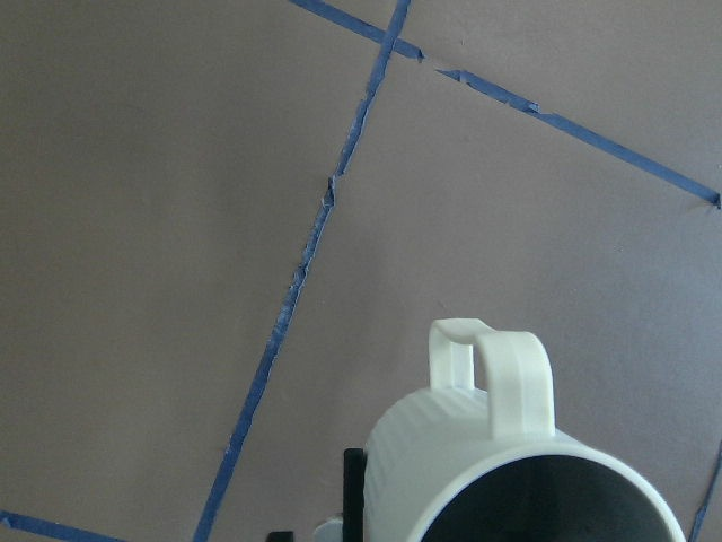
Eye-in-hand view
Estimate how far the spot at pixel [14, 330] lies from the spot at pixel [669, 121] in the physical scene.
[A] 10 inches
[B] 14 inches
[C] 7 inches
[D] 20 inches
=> D
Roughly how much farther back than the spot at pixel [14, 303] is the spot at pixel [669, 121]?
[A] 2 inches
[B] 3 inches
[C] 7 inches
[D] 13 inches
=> B
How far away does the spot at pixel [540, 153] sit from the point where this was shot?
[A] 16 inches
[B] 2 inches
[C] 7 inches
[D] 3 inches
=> A
